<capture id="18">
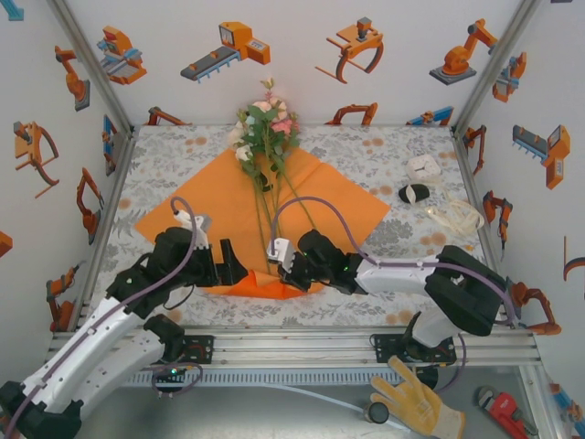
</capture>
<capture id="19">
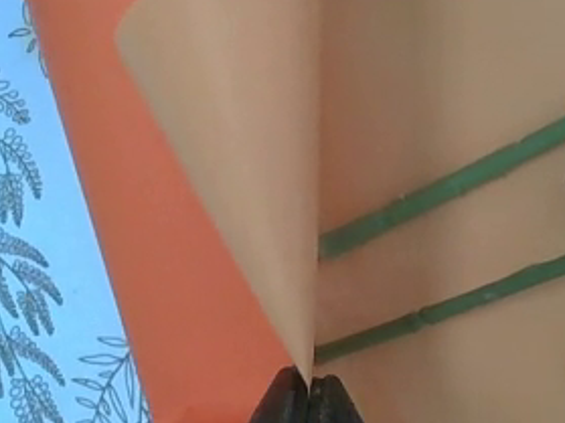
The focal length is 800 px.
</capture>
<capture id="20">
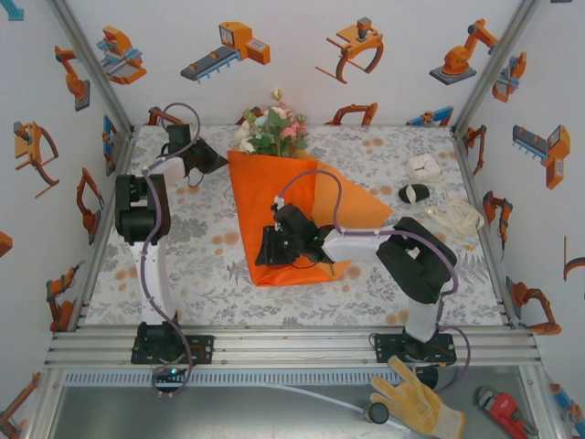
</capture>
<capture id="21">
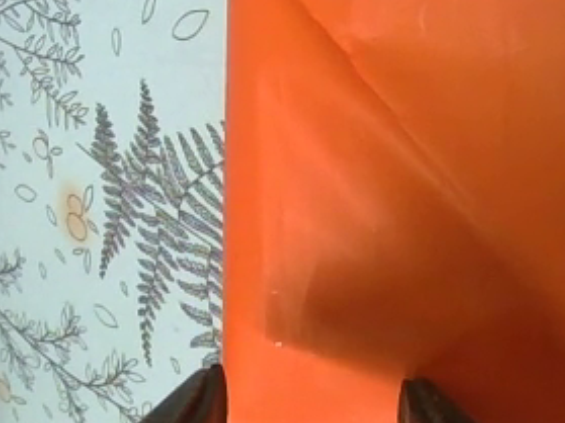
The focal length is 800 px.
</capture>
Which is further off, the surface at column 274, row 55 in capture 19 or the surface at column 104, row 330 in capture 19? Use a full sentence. Of the pair the surface at column 274, row 55 in capture 19 and the surface at column 104, row 330 in capture 19, the one farther out is the surface at column 104, row 330 in capture 19.
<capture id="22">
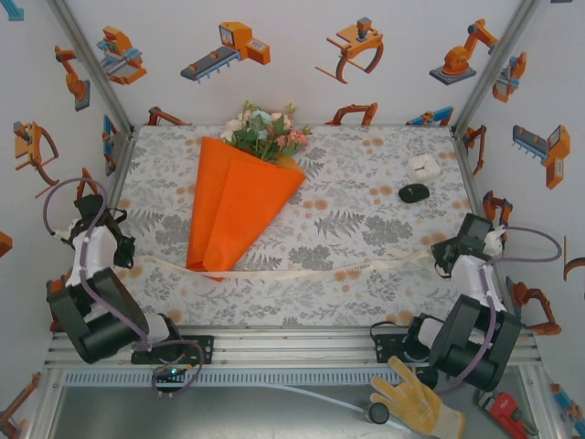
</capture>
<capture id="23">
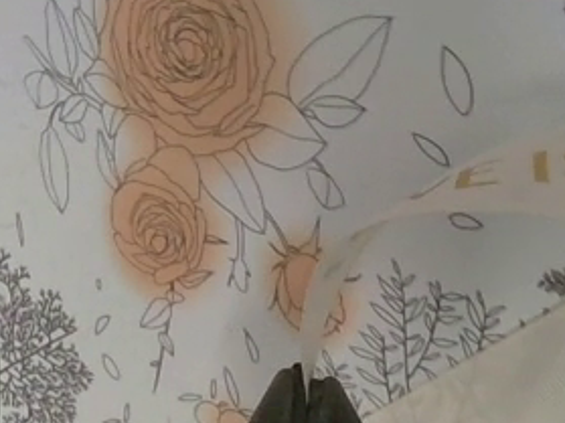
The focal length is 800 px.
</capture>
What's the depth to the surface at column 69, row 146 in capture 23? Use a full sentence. The distance from the camera to the surface at column 69, row 146 in capture 23 comes out to 19.1 cm.
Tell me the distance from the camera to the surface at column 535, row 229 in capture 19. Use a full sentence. Looking through the camera, the surface at column 535, row 229 in capture 19 is about 18.0 cm away.
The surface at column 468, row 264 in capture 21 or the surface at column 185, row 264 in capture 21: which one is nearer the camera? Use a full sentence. Depth-wise, of the surface at column 468, row 264 in capture 21 and the surface at column 185, row 264 in capture 21, the nearer is the surface at column 468, row 264 in capture 21.
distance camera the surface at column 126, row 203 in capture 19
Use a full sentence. The surface at column 126, row 203 in capture 19 is at a depth of 17.4 cm.
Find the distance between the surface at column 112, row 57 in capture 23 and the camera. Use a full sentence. The depth of the surface at column 112, row 57 in capture 23 is 17.9 cm.
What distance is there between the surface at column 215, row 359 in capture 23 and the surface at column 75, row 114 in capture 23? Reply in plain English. Straight-line distance, the surface at column 215, row 359 in capture 23 to the surface at column 75, row 114 in capture 23: 6.6 cm.
